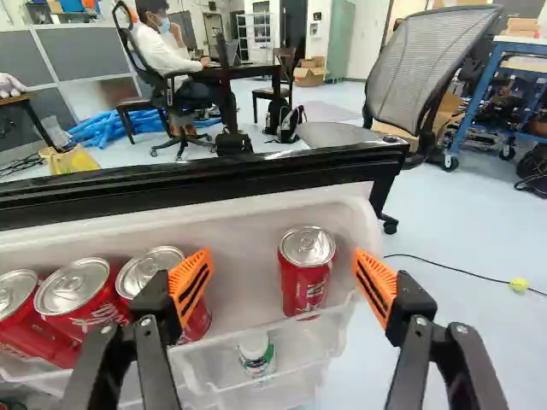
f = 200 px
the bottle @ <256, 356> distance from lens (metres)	0.278
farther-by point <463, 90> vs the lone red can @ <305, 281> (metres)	2.638
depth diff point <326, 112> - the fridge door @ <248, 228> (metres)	3.364
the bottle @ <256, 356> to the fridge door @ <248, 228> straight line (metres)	0.196
